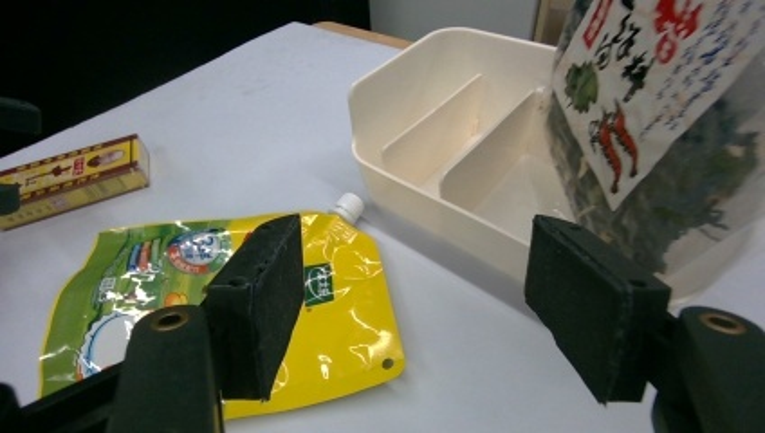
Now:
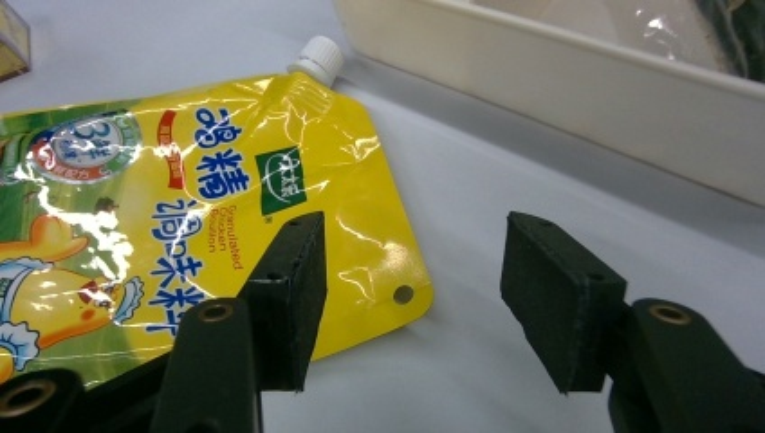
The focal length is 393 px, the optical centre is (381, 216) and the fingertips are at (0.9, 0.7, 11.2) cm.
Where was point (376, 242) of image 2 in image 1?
[374, 330]
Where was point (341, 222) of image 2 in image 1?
[354, 315]
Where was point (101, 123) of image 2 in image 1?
[209, 237]
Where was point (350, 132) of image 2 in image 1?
[364, 257]
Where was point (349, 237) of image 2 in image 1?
[357, 325]
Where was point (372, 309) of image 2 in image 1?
[369, 371]
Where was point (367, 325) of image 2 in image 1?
[364, 380]
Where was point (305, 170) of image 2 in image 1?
[334, 279]
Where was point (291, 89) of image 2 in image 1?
[330, 226]
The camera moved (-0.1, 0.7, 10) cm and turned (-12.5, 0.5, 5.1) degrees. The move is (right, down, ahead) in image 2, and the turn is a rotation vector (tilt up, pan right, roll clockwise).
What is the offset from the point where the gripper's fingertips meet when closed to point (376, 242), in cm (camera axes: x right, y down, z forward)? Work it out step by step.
Match in image 1: (374, 330)
Lens distortion: small
With the camera's turn undone = (374, 330) rotated by (12.5, -0.5, -5.1) degrees = (377, 242)
Disparity in x = 377 − 376 = 1 px, too small to triangulate
Depth by eye ≈ 13.8 cm
Right of the camera = (x − centre x) × depth ÷ focal length = (376 − 381) × 13.8 ÷ 393 = -0.2 cm
Down from the camera = (y − centre y) × depth ÷ focal length = (242 − 216) × 13.8 ÷ 393 = 0.9 cm
Offset = (right, down, depth) − fingertips = (-0.2, 0.9, 13.8) − (0.9, 0.7, 11.2) = (-1.1, 0.2, 2.6) cm
If I closed now, would that point be between the fingertips? no
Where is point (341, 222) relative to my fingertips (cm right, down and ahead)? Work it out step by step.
Match in image 1: (354, 315)
Lens distortion: small
With the camera's turn undone = (354, 315) rotated by (12.5, -0.5, -5.1) degrees = (356, 229)
Disparity in x = 356 − 341 = 15 px
Pixels from centre = 356 − 381 = -25 px
Depth = (focal length × move right − pixels from centre × move ahead) ÷ disparity = (393 × (-0.1) − (-25) × 10) ÷ 15 = (-39.3 − (-250)) ÷ 15 = 210.7 ÷ 15 = 14.0 cm
Right of the camera = (x − centre x) × depth ÷ focal length = (341 − 381) × 14.0 ÷ 393 = -1.4 cm
Down from the camera = (y − centre y) × depth ÷ focal length = (222 − 216) × 14.0 ÷ 393 = 0.2 cm
Offset = (right, down, depth) − fingertips = (-1.4, 0.2, 14.0) − (0.9, 0.7, 11.2) = (-2.3, -0.5, 2.8) cm
If I closed now, would that point be between the fingertips? no
